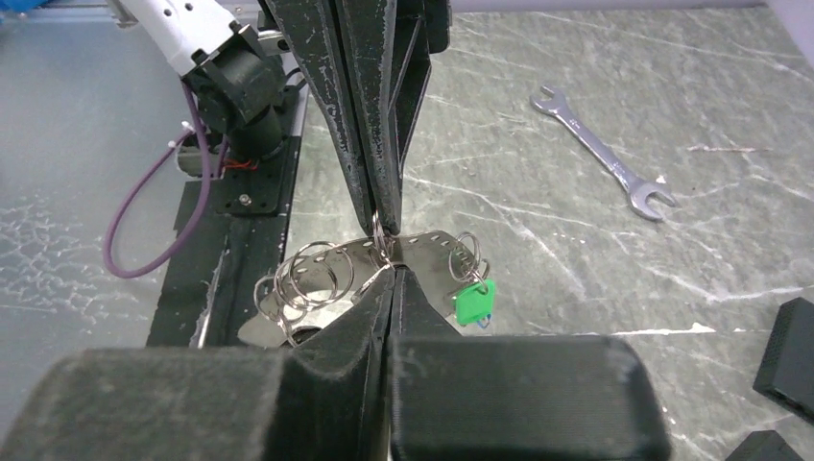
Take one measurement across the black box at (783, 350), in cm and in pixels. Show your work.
Actual span ≈ 9.7 cm
Opposite edges: (783, 304), (783, 406)
Span in the image = 406 − 304 = 102 px
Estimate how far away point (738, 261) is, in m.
0.438
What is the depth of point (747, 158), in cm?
50.4
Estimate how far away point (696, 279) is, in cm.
42.9
